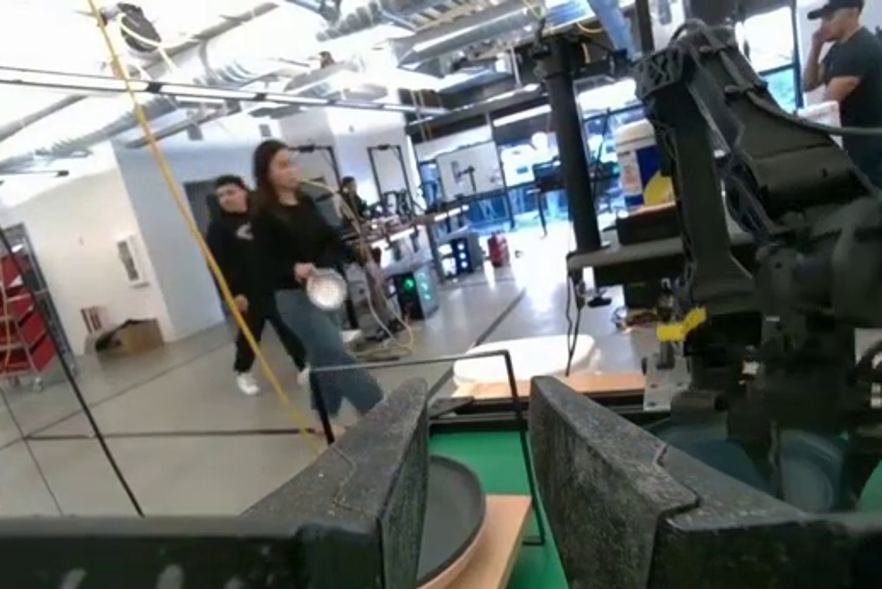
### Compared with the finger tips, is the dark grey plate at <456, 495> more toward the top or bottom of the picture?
bottom

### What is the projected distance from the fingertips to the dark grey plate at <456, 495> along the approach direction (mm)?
272

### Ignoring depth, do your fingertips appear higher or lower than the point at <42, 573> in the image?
higher

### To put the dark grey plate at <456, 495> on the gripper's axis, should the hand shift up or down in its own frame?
down

